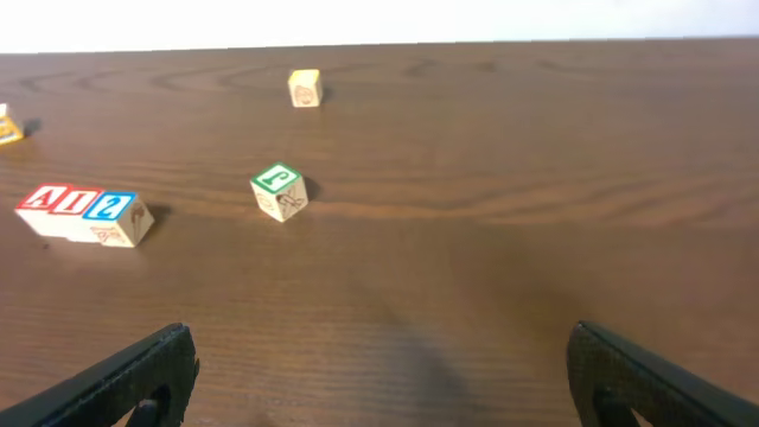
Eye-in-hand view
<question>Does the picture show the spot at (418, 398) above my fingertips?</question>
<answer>no</answer>
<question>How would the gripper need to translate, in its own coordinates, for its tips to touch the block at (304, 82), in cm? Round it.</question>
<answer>left: 8, then up: 3, then forward: 36</answer>
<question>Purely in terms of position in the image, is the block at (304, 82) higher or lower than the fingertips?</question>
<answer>higher</answer>
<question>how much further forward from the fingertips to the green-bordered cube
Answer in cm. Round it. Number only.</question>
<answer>20</answer>
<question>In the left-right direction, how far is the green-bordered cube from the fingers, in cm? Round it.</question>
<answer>left: 8</answer>
